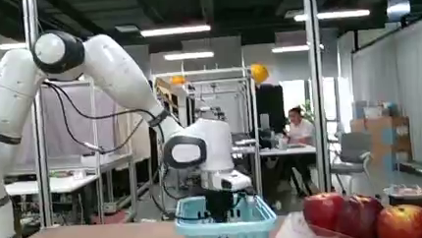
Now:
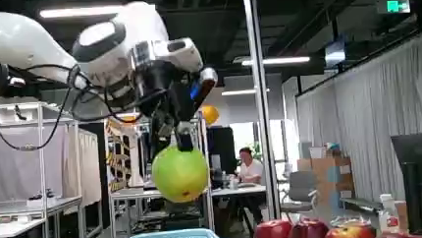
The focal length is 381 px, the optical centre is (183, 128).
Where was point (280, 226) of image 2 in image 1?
[330, 200]
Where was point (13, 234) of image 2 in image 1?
[70, 189]
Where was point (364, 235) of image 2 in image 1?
[421, 217]
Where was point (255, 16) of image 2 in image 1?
out of view
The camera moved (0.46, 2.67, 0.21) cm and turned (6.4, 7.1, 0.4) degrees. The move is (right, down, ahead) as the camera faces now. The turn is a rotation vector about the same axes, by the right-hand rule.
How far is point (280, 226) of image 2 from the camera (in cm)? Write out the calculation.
In image 1: (330, 200)
Lens distortion: small
With the camera's turn undone = (330, 200) rotated by (-6.4, -7.1, -0.4) degrees = (282, 241)
Shift in y = 241 - 226 = 15 px
Pixels from centre = 241 - 128 = 113 px
Depth = (focal length * move down - pixels from centre * move ahead) / shift = (381 * 2.67 - 113 * 0.21) / 15 = (1017.27 - 23.73) / 15 = 993.54 / 15 = 66.2 cm
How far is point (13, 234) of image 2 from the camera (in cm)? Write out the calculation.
In image 1: (70, 189)
Lens distortion: small
With the camera's turn undone = (70, 189) rotated by (-6.4, -7.1, -0.4) degrees = (13, 239)
Shift in y = 239 - 234 = 5 px, too small to triangulate
Depth: about 254.2 cm
